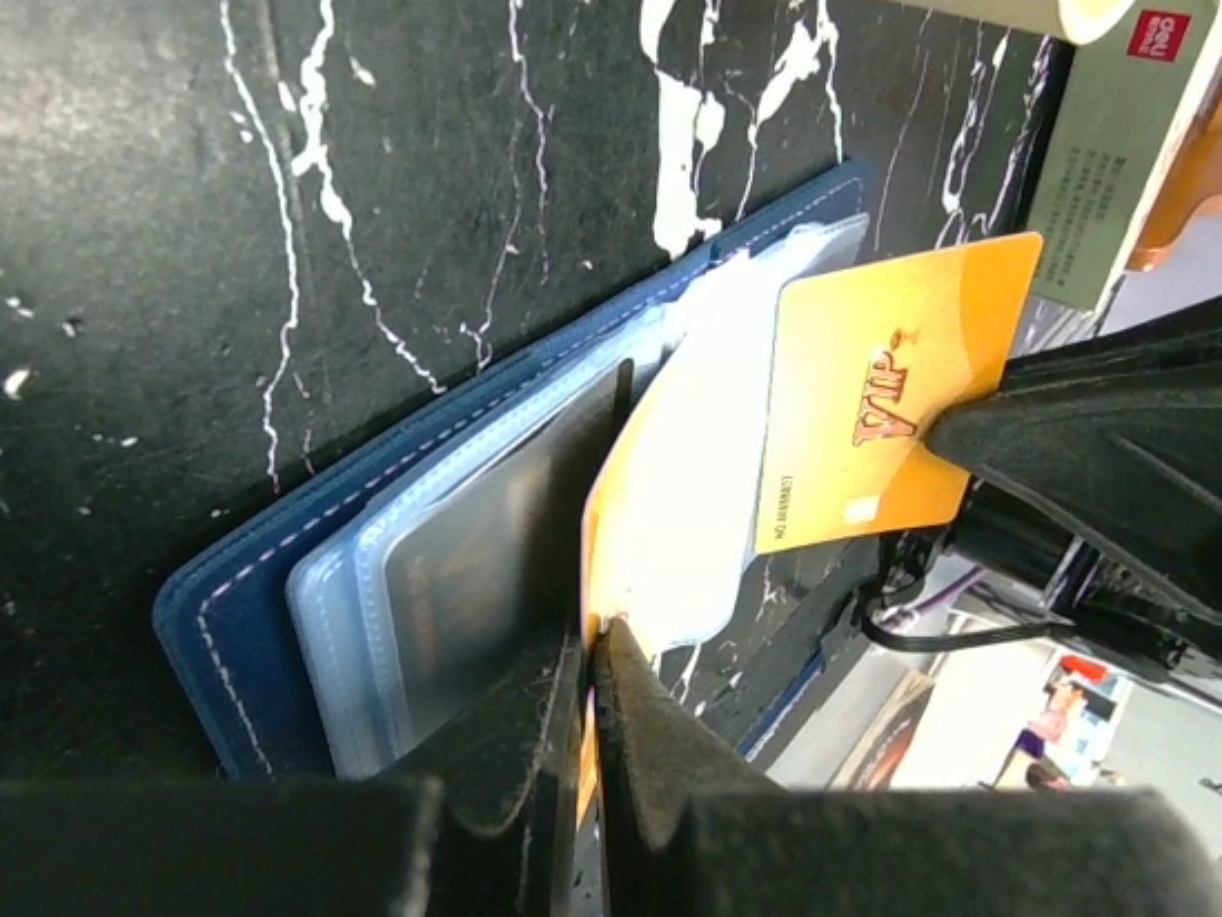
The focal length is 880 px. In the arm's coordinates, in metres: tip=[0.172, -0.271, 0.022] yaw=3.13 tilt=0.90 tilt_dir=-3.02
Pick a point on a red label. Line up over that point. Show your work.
Red label: pixel (1158, 34)
Spot straight below the gripper: (533, 603)
Offset right in the image ≈ 0.237 m
Offset up in the image ≈ 0.049 m
Image right, in the arm's axes = (cos(yaw), sin(yaw)) = (cos(3.13), sin(3.13)) = (-1.000, 0.012)
Image up, in the arm's axes = (-sin(yaw), cos(yaw)) = (-0.012, -1.000)
Move = offset right × image right + offset up × image up = 0.237 × (-1.000, 0.012) + 0.049 × (-0.012, -1.000) = (-0.238, -0.046) m
New position = tip + move = (0.172, -0.271) + (-0.238, -0.046) = (-0.066, -0.317) m
Length of the move = √((-0.238)² + (-0.046)²) = 0.242 m
Lined up already (within 0.02 m)? 0.242 ≥ 0.02, so no
